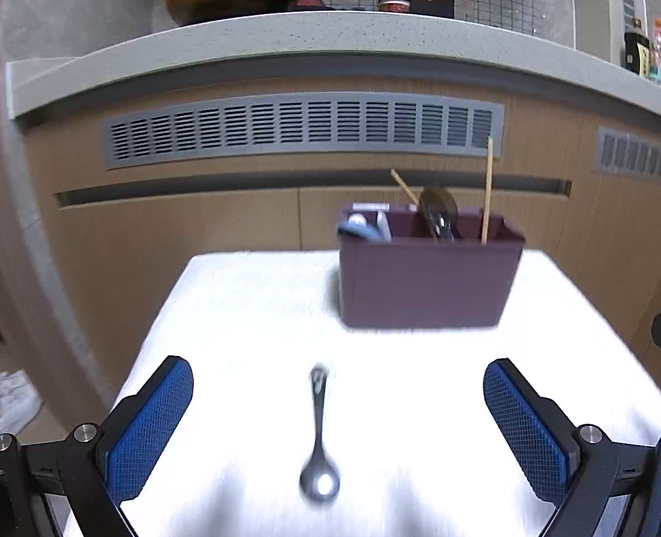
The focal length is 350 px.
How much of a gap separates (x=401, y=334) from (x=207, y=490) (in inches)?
9.30

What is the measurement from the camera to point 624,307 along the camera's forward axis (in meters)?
0.58

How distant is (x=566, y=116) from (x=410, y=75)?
0.26m

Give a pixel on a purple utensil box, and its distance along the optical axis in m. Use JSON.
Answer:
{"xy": [428, 278], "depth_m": 0.314}

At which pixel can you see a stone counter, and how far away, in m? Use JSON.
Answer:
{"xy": [280, 40], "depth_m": 0.343}

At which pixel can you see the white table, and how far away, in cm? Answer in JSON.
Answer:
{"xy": [235, 304], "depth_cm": 39.0}

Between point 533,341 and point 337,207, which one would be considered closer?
point 533,341

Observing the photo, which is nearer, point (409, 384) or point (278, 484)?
point (278, 484)

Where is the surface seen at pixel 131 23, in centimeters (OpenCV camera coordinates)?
(-55.3, -66.6, 64.9)

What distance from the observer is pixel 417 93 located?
0.40m

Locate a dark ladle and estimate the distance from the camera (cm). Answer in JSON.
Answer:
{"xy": [440, 211], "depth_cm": 34.6}

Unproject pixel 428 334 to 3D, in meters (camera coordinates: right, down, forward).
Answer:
(0.102, 0.069, 0.343)

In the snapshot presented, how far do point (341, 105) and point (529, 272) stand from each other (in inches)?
13.79

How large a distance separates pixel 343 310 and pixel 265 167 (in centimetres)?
22.9

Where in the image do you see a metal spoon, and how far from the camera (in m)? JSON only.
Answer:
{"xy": [319, 438], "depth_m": 0.240}

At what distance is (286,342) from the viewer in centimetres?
33.6

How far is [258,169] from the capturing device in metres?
0.45

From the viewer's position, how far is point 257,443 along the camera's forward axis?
0.24 metres

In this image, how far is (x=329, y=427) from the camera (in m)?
0.25

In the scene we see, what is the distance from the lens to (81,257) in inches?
20.27

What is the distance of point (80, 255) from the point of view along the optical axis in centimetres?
51.3

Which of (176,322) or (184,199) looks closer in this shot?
(176,322)
